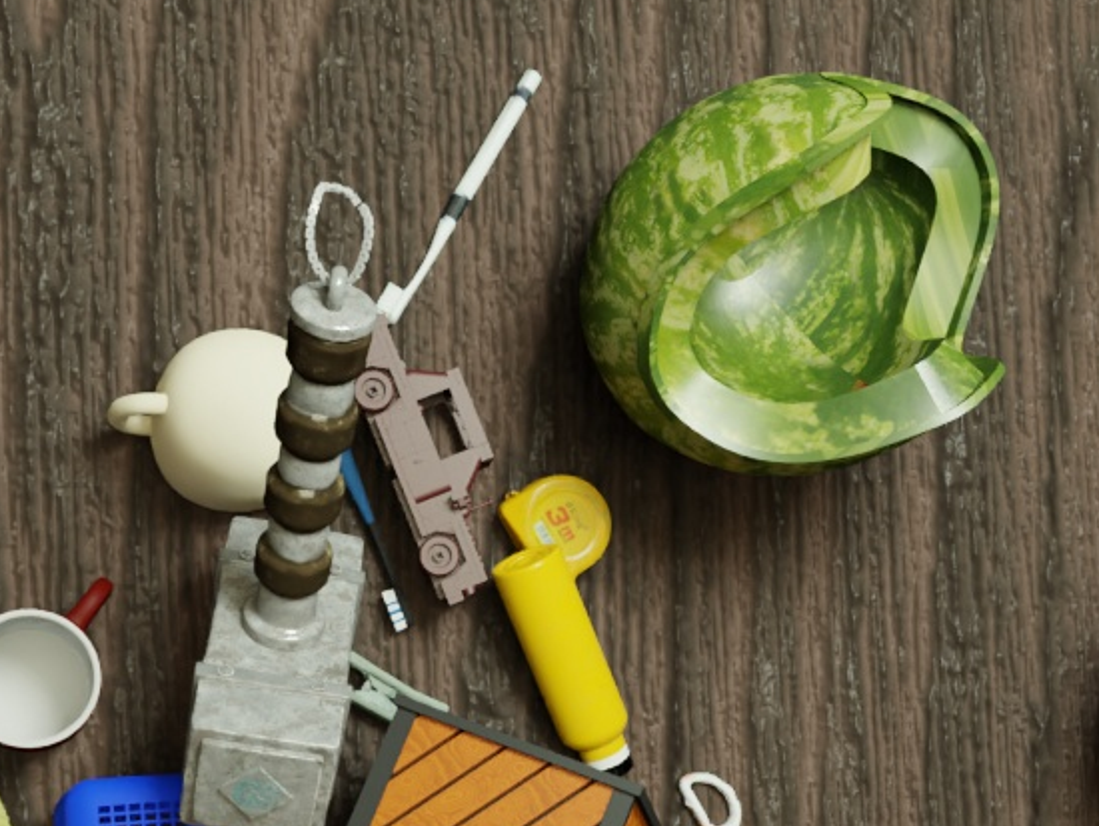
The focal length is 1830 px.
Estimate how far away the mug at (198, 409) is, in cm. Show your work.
Opposite edges: (105, 416), (276, 416)
Physical size ≈ 9.5 cm
Size in pixels = 276 - 105 = 171 px
Distance from the camera = focal length × physical size / size in pixels = 1830 × 9.5 / 171 = 101.7 cm
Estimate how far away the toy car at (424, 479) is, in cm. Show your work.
Opposite edges: (385, 320), (484, 583)
Physical size ≈ 16.4 cm
Size in pixels = √((484 - 385)² + (583 - 320)²) = 281 px
Distance from the camera = focal length × physical size / size in pixels = 1830 × 16.4 / 281 = 106.8 cm
